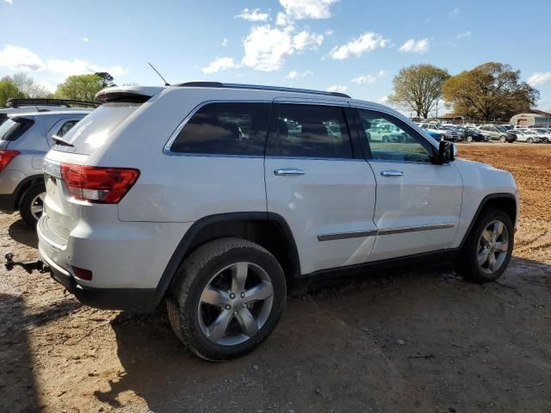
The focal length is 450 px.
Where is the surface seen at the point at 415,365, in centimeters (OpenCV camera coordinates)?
(97, 110, 311)

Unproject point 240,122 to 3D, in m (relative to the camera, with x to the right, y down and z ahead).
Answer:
(-0.24, -0.58, 3.12)

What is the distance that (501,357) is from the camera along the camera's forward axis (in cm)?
323

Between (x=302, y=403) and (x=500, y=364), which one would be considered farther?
(x=500, y=364)

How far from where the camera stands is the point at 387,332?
3561 millimetres

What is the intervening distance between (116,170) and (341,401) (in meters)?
1.91

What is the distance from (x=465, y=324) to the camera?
3.74m

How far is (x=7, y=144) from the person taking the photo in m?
6.06

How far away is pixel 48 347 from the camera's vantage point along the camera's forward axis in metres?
3.26

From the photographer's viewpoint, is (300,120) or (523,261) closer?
(300,120)

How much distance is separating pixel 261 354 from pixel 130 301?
1.02m

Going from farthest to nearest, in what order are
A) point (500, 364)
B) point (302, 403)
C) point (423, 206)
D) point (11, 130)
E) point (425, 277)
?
point (11, 130) → point (425, 277) → point (423, 206) → point (500, 364) → point (302, 403)

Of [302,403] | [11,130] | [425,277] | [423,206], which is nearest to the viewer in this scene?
[302,403]

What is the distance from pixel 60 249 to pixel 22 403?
91cm

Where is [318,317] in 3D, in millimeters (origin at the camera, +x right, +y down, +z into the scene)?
(367, 934, 3795)

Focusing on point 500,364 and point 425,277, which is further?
point 425,277

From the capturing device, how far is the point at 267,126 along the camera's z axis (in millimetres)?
3229

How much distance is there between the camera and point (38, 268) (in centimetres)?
329

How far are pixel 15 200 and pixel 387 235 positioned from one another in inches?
199

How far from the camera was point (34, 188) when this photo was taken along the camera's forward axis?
6.13m

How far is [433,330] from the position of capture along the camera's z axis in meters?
3.62

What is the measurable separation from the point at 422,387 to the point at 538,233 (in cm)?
497

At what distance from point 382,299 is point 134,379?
7.65 ft
